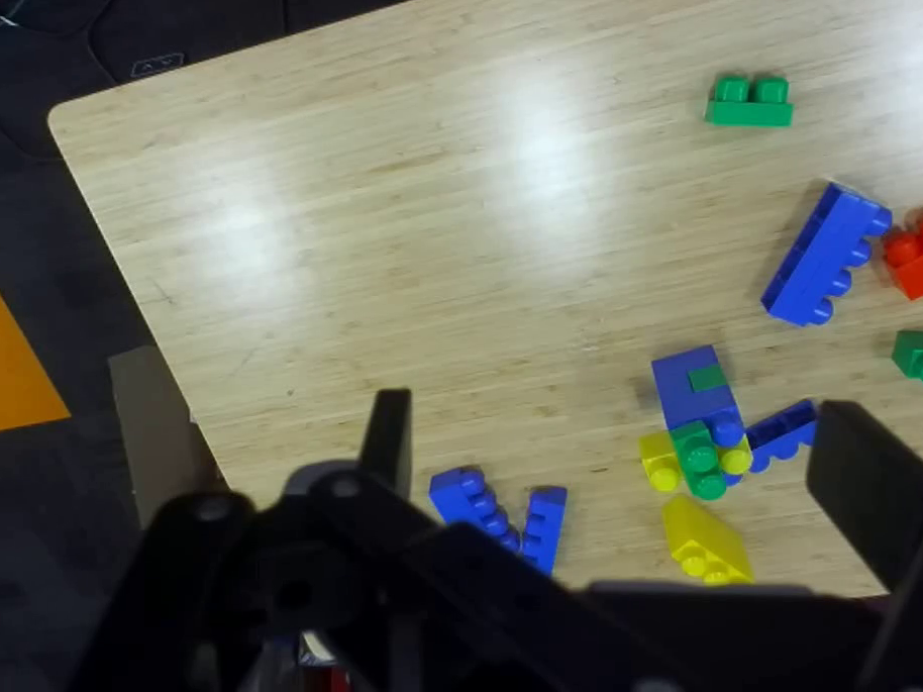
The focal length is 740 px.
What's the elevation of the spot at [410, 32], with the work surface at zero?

0.000 meters

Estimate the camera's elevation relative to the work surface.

0.676 meters

